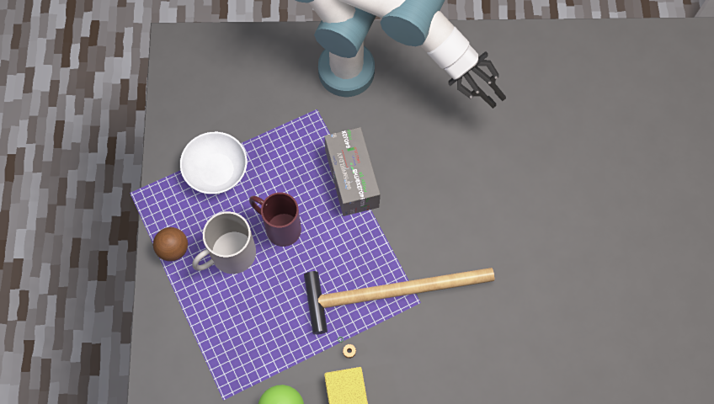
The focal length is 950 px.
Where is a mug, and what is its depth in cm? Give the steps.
Pixel: (227, 241)
Edge pixels: (222, 271), (228, 211)
Apparent span = sqrt((228 - 222)^2 + (271 - 211)^2) = 60 px
Real span: about 11.0 cm
Distance = focal length * real span / apparent span = 950 * 11.0 / 60 = 174.2 cm
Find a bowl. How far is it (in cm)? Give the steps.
Pixel: (213, 162)
Edge pixels: (180, 163), (246, 163)
Apparent span = 246 - 180 = 66 px
Real span: about 12.2 cm
Distance = focal length * real span / apparent span = 950 * 12.2 / 66 = 175.6 cm
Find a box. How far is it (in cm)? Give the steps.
Pixel: (352, 172)
Edge pixels: (341, 131), (363, 210)
Apparent span = sqrt((363 - 341)^2 + (210 - 131)^2) = 82 px
Real span: about 15.0 cm
Distance = focal length * real span / apparent span = 950 * 15.0 / 82 = 173.8 cm
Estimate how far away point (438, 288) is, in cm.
170.2
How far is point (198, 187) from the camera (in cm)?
175.9
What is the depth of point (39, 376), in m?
2.525
